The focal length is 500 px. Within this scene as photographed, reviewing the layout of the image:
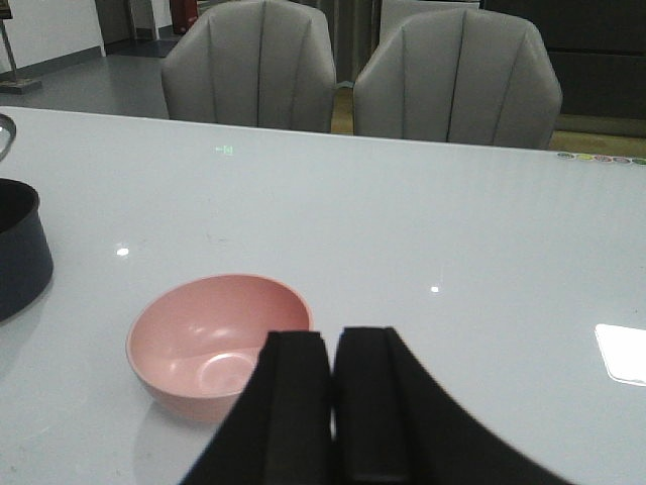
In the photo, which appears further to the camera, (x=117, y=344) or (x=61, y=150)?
(x=61, y=150)

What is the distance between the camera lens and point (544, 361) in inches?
16.54

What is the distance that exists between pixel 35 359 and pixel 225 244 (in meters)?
0.22

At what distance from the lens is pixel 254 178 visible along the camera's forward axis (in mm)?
733

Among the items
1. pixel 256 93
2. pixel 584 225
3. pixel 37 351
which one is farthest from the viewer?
pixel 256 93

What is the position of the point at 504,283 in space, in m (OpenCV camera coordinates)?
(0.188, 0.055, 0.514)

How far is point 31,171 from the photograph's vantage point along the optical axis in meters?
0.75

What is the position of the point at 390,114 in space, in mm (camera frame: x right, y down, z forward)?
(168, -282, 1214)

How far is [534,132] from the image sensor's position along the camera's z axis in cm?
110.3

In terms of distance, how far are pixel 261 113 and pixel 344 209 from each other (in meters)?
0.82

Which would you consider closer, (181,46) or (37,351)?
(37,351)

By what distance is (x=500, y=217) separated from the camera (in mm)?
630

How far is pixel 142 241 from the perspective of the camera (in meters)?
0.58

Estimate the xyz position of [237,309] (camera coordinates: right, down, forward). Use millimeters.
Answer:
(-72, 68, 427)

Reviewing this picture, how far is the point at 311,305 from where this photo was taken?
0.48 meters

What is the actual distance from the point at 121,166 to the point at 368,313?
1.620 ft

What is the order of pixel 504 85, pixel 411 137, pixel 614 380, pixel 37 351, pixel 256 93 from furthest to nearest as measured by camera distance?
pixel 256 93 → pixel 411 137 → pixel 504 85 → pixel 37 351 → pixel 614 380

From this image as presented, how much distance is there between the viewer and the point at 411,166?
77.0cm

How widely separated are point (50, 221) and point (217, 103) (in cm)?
82.5

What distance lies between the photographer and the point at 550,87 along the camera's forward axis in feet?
3.50

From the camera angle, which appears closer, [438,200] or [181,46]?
[438,200]

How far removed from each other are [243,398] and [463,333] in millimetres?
394

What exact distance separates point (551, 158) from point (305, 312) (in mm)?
584
